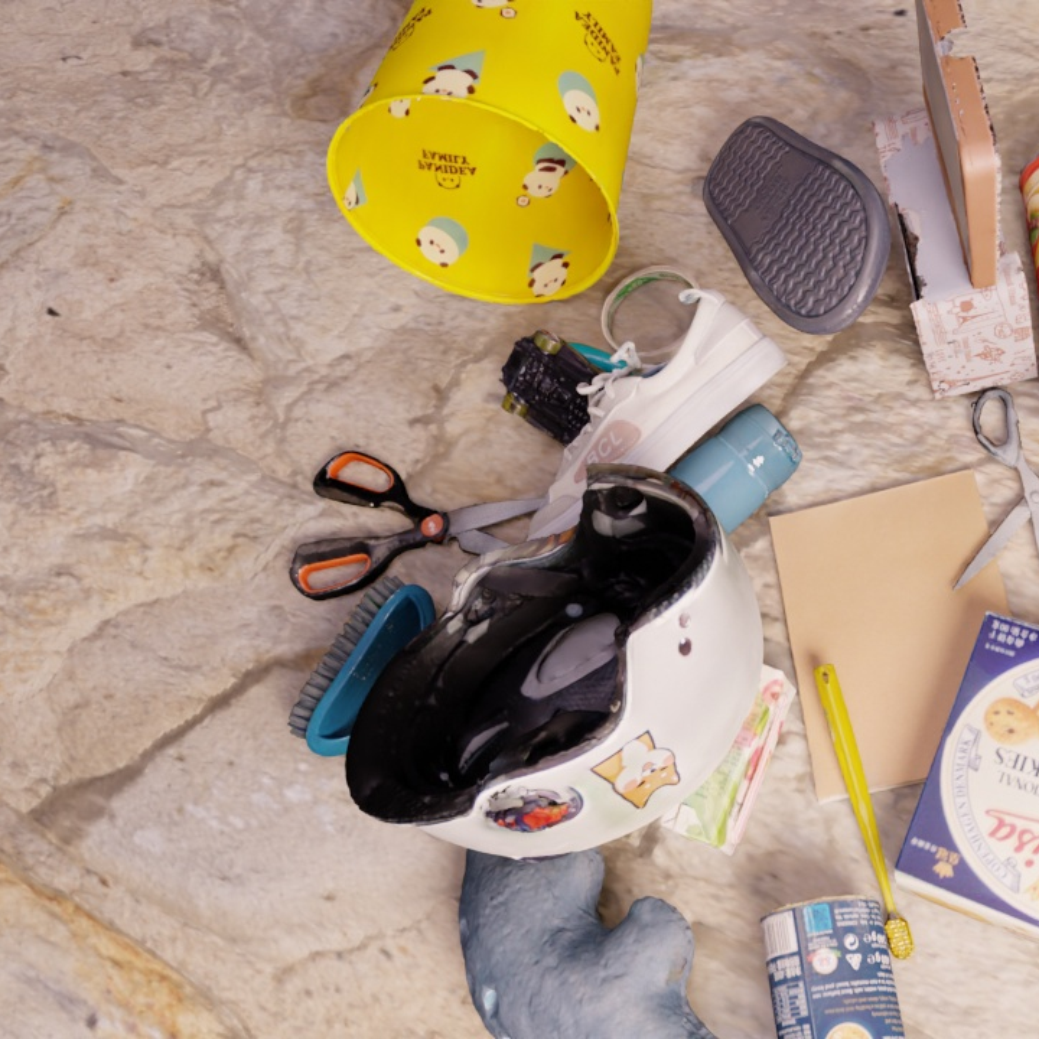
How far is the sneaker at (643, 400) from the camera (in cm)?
93.2
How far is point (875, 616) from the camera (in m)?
0.889
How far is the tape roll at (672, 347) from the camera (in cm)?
106.2
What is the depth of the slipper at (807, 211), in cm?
97.4
